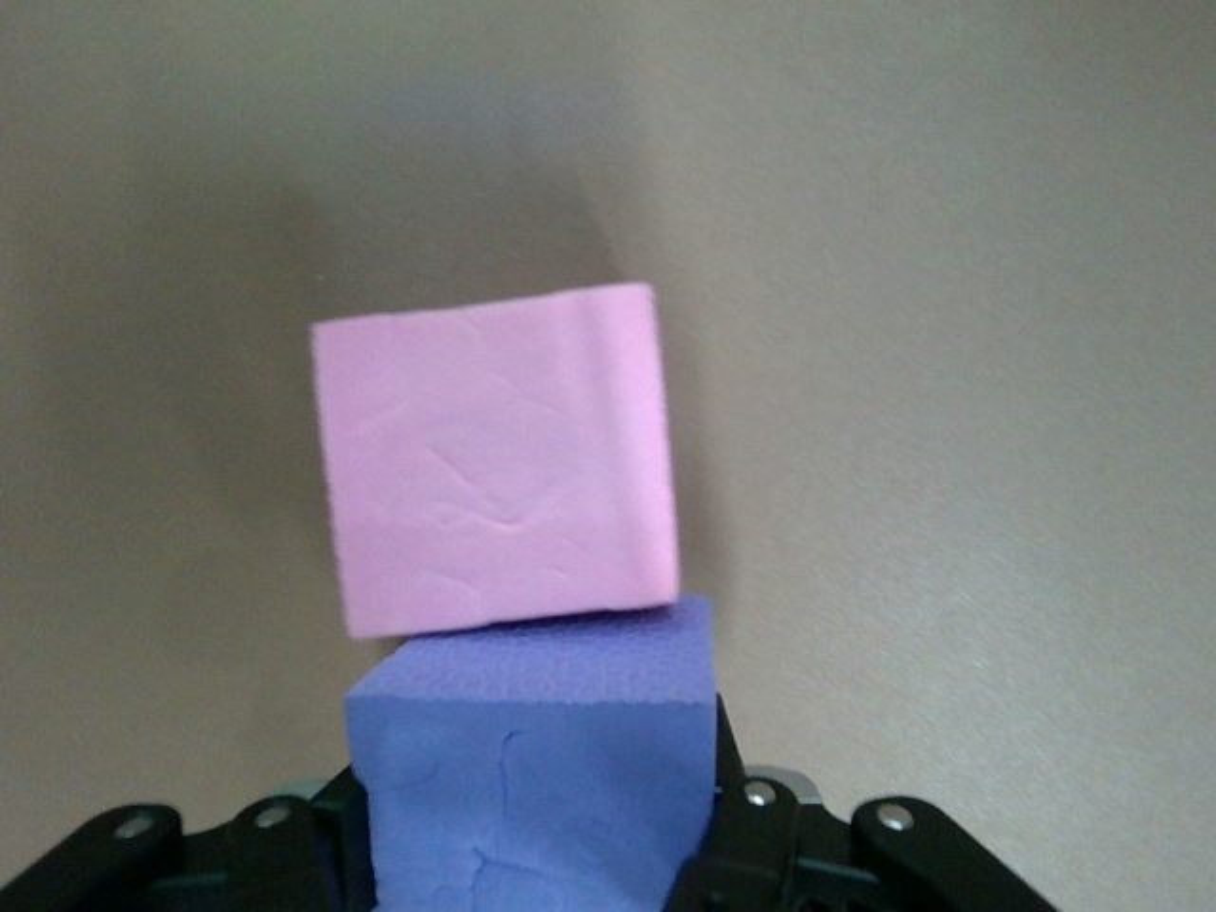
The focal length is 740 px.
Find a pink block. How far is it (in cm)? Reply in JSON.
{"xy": [496, 432], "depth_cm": 13.1}
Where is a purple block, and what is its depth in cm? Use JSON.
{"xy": [534, 759], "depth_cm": 10.7}
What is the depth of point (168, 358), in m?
0.21
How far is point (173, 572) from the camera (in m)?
0.21
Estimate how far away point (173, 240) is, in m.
0.20
